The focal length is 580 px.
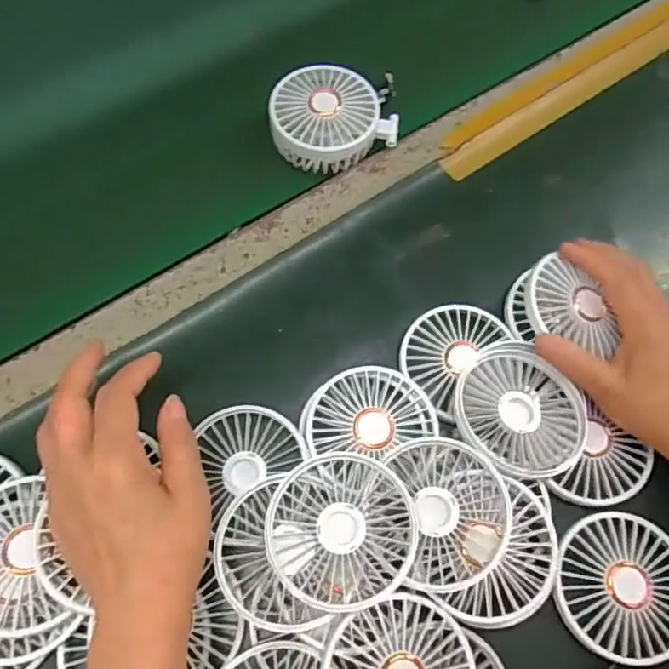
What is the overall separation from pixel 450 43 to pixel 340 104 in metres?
0.196

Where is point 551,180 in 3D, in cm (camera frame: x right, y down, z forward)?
(18.4, -13.0, 48.7)

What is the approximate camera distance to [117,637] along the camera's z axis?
290 mm

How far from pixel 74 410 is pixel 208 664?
0.171 meters

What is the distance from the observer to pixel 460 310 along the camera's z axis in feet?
1.427

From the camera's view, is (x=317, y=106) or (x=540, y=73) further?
(x=540, y=73)

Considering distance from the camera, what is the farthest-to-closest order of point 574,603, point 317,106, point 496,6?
1. point 496,6
2. point 317,106
3. point 574,603

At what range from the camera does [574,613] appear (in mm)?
363

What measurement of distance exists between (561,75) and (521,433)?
1.158 ft

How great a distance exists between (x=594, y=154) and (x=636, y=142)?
0.137 ft

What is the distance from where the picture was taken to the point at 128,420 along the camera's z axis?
1.024 ft

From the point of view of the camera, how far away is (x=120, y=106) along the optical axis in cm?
50.0

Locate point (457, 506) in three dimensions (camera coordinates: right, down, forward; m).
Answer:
(0.076, 0.105, 0.355)

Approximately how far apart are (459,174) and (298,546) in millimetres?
324

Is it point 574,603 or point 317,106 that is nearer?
point 574,603

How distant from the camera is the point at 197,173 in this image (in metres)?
0.510

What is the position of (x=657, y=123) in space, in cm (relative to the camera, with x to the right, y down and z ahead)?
(29.0, -18.9, 51.8)

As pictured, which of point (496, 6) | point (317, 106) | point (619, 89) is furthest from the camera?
point (496, 6)

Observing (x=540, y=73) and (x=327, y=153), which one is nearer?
(x=327, y=153)

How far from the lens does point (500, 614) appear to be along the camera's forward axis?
0.346 meters

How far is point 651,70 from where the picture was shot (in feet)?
1.784

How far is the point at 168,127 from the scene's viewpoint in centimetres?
50.6

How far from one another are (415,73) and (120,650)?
0.561 meters
